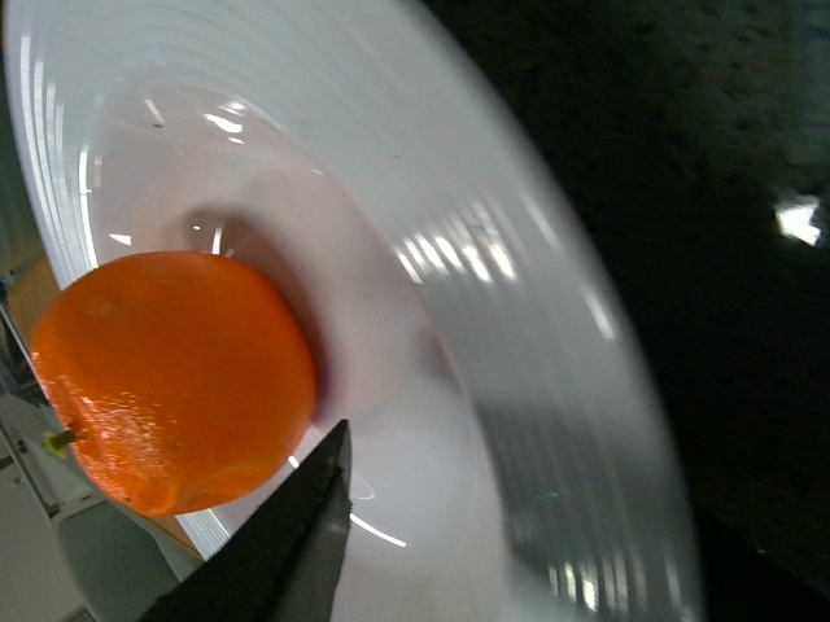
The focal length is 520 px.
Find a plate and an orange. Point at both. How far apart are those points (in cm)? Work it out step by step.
Plate: at (315, 141), depth: about 7.3 cm
Orange: at (171, 357), depth: about 12.2 cm
Offset in the image plane: about 5.6 cm
Depth offset = 12.2 - 7.3 = 4.9 cm
Total distance = sqrt(offset in the image plane^2 + depth offset^2) = sqrt(5.6^2 + 4.9^2) = 7.4 cm
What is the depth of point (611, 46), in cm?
7.1
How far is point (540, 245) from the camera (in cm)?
6.3
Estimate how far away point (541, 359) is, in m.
0.07
